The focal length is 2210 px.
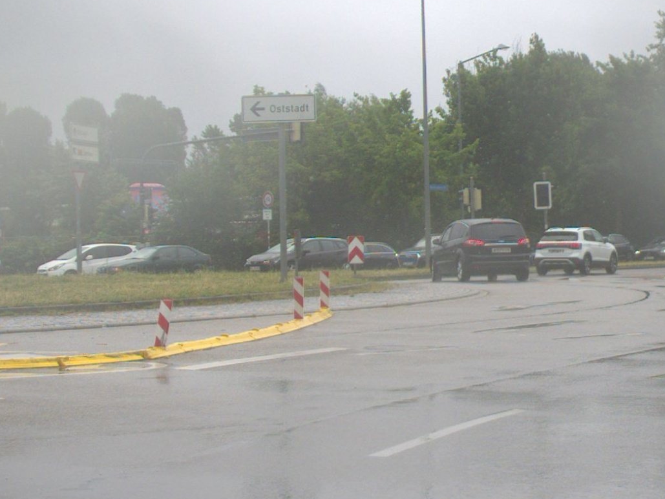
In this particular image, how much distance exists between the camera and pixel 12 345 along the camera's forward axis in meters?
23.3

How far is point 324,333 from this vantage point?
1042 inches

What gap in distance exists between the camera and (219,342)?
22643 mm

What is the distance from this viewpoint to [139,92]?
36866 mm

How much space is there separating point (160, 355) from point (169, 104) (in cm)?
1622

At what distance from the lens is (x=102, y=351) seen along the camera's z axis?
22.6 metres

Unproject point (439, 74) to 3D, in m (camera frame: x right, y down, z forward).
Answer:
(1.77, -2.90, 36.81)

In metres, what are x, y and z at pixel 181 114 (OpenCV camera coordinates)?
(-2.51, -2.24, 36.90)

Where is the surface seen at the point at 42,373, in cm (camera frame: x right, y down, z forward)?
(-261, 111, 2008)

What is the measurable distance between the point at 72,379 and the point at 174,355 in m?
2.60

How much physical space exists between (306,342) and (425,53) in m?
13.9

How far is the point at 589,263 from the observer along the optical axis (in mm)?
71498

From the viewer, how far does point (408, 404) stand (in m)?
26.5

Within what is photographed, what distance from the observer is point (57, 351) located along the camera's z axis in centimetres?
2201

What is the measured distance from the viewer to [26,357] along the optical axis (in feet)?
71.3
